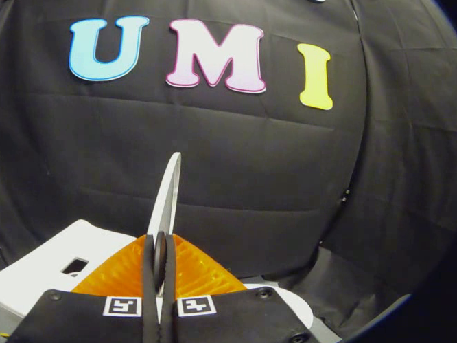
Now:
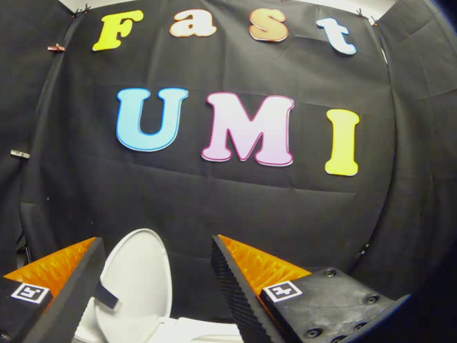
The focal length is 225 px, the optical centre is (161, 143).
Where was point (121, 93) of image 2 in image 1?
[74, 25]
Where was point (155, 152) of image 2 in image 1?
[113, 81]
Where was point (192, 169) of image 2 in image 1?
[156, 97]
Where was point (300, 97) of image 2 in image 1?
[270, 29]
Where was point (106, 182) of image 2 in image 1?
[59, 122]
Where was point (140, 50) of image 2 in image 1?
out of view
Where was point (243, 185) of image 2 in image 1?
[214, 113]
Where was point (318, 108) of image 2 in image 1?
[289, 41]
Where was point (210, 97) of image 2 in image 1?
[173, 24]
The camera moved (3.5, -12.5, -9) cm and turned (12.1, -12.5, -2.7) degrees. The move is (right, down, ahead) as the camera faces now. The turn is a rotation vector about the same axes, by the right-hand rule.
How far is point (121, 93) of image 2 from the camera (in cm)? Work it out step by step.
Match in image 1: (74, 25)
Lens distortion: too large to triangulate
Depth ≈ 103.6 cm
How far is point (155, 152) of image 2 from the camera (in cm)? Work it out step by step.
Match in image 1: (113, 81)
Lens distortion: too large to triangulate
Depth ≈ 90.7 cm
